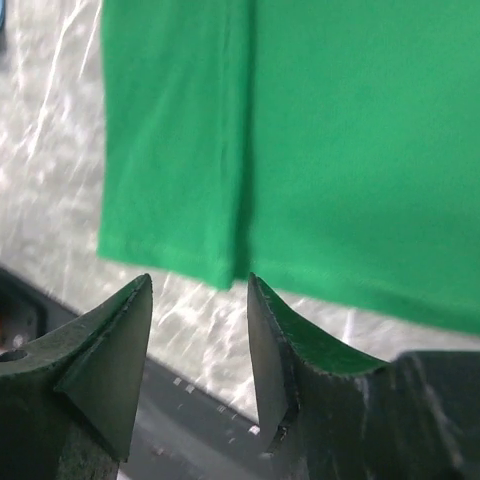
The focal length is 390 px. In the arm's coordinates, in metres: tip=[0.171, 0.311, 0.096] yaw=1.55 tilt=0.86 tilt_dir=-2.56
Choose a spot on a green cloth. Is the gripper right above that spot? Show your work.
Green cloth: pixel (327, 147)
Spot straight below the gripper: (287, 246)
Offset right in the picture ≈ 0.020 m
Offset up in the picture ≈ 0.053 m
Picture right, in the arm's axes = (cos(yaw), sin(yaw)) = (cos(1.55), sin(1.55)) = (0.021, 1.000)
Picture up, in the arm's axes = (-sin(yaw), cos(yaw)) = (-1.000, 0.021)
Move = offset right × picture right + offset up × picture up = 0.020 × (0.021, 1.000) + 0.053 × (-1.000, 0.021) = (-0.053, 0.021) m
Target = tip + move = (0.171, 0.311) + (-0.053, 0.021) = (0.118, 0.332) m
Length of the move = √((-0.053)² + 0.021²) = 0.057 m
Lined up (within 0.02 m)? 0.057 ≥ 0.02, so no
